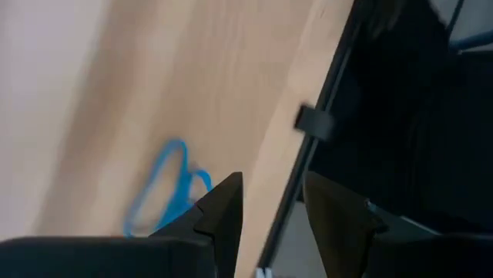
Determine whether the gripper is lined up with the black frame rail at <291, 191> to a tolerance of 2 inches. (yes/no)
no

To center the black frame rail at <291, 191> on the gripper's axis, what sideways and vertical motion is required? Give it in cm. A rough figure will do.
Right 3 centimeters, down 8 centimeters.

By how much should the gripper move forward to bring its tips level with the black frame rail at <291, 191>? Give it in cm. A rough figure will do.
Approx. 13 centimeters.

